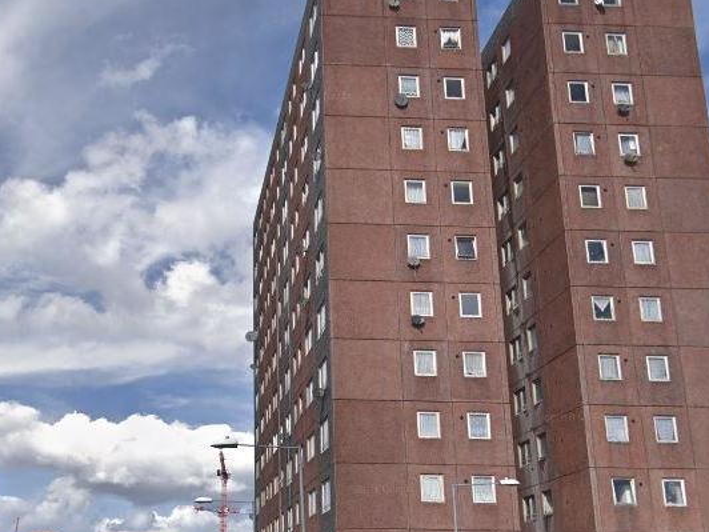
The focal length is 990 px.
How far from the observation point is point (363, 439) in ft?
151

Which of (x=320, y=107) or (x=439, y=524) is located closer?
(x=439, y=524)

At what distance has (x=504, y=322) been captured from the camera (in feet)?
177

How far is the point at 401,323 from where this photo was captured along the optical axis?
4833 cm

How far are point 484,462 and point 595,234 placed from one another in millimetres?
12590

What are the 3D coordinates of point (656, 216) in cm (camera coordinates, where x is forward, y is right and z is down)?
(5029, 1499, -244)

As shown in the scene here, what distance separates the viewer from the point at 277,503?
68.9 meters

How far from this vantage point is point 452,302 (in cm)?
4919

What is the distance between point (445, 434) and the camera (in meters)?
46.6

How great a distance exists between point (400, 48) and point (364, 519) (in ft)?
81.3

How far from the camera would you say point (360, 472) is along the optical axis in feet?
149

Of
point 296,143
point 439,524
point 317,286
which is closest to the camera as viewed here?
point 439,524

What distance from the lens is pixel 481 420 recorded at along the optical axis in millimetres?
47388

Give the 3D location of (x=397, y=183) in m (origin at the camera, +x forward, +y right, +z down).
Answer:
(50.82, 2.19, -4.21)

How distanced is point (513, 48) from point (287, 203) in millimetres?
18668

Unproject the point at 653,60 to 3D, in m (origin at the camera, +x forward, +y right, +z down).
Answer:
(53.40, 15.71, -10.79)

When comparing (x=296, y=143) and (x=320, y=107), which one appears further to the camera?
(x=296, y=143)

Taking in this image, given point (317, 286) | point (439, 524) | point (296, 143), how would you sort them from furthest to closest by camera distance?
1. point (296, 143)
2. point (317, 286)
3. point (439, 524)

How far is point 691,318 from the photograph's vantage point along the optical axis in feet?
158

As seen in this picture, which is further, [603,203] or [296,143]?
[296,143]

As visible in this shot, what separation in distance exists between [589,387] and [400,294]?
991 centimetres

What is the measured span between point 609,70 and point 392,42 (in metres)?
11.5

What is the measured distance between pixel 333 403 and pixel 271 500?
29756 mm
